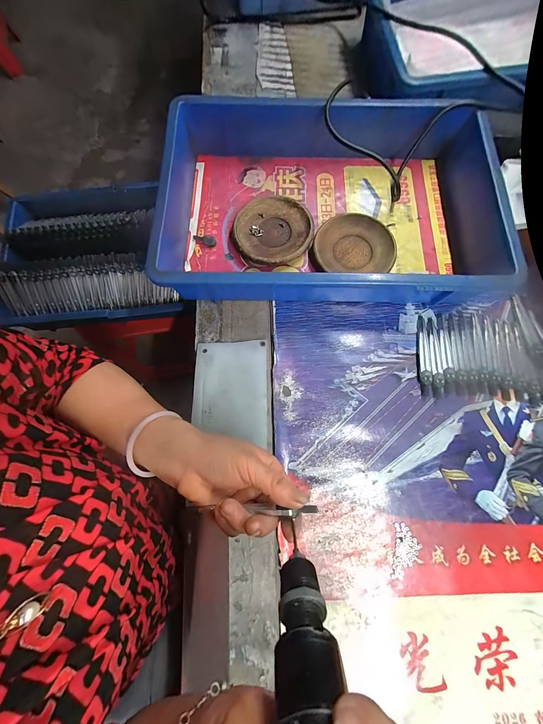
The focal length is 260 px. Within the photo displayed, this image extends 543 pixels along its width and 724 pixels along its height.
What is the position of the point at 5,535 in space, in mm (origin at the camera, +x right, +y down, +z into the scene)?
(-160, 104, 155)

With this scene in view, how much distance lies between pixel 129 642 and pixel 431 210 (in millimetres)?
614

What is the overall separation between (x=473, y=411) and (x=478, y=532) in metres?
0.139

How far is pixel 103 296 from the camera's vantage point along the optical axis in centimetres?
48.7

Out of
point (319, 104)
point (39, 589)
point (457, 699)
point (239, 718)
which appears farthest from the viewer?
point (319, 104)

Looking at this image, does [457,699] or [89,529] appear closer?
[89,529]

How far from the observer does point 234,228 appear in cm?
36.9

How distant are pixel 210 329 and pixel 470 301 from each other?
0.368 meters

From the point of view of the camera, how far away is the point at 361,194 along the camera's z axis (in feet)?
1.330

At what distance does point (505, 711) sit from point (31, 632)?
435 mm

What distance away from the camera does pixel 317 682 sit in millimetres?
115

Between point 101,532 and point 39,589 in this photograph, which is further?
point 101,532

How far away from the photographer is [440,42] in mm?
453

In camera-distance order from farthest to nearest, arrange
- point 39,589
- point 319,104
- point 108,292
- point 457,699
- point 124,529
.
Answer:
point 108,292
point 319,104
point 457,699
point 124,529
point 39,589

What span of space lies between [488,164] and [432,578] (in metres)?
0.499

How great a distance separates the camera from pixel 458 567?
0.946ft

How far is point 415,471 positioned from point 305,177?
0.454 meters

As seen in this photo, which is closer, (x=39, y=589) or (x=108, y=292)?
(x=39, y=589)

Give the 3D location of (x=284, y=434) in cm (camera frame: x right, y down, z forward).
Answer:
(1.6, 9.1, 32.4)

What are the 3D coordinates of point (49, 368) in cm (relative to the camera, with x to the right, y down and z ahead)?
(-22.3, 0.7, 25.9)

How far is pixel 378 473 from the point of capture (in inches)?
12.35

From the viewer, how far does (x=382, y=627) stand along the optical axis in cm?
27.6

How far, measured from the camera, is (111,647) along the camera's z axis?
0.187 metres
